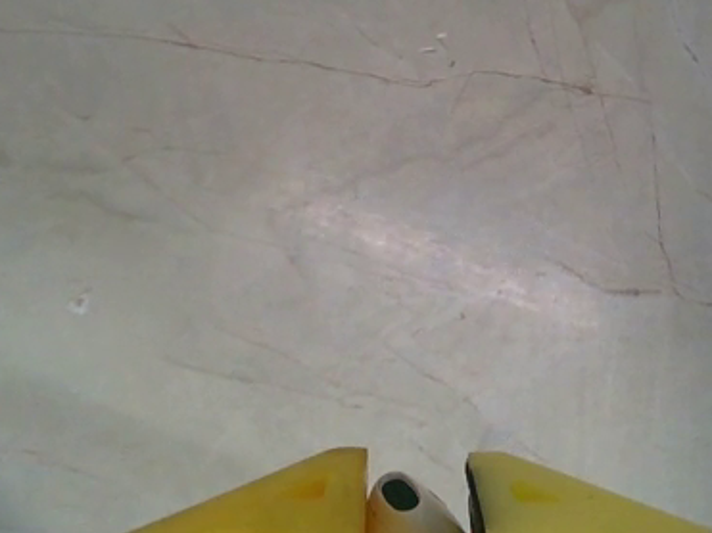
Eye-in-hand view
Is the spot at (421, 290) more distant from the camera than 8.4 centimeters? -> yes
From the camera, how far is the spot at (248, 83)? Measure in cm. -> 18.6 centimeters
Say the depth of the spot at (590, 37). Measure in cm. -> 16.0 centimeters
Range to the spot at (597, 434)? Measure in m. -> 0.211 meters
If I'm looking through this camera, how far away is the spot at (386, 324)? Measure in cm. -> 21.1 centimeters
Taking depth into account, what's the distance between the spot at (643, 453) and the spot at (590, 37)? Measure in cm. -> 11.8 centimeters
